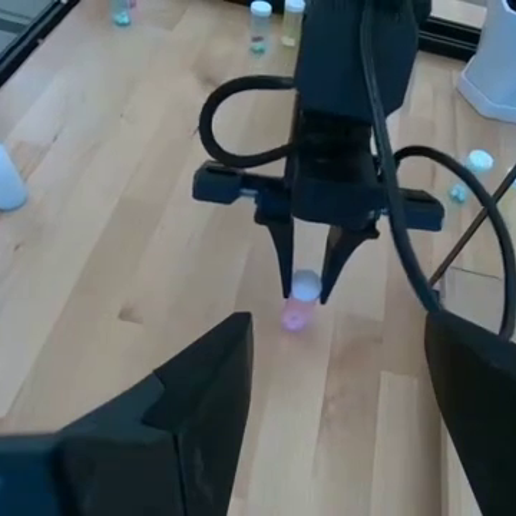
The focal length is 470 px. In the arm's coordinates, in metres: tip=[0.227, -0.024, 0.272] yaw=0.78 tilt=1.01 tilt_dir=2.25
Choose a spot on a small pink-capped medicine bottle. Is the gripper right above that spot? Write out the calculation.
Small pink-capped medicine bottle: pixel (301, 301)
Spot straight below the gripper: below the picture
Gap right in the picture ≈ 0.027 m
Gap up in the picture ≈ 0.149 m
Picture right, in the arm's axes = (cos(yaw), sin(yaw)) = (cos(0.78), sin(0.78)) = (0.711, 0.703)
Picture up, in the arm's axes = (-sin(yaw), cos(yaw)) = (-0.703, 0.711)
Move = gap right * picture right + gap up * picture up = 0.027 * (0.711, 0.703) + 0.149 * (-0.703, 0.711) = (-0.086, 0.125) m
Goal = tip + move = (0.227, -0.024) + (-0.086, 0.125) = (0.141, 0.101) m
Length of the move = sqrt((-0.086)^2 + 0.125^2) = 0.152 m
Lined up (within 0.02 m)? 0.152 >= 0.02, so no
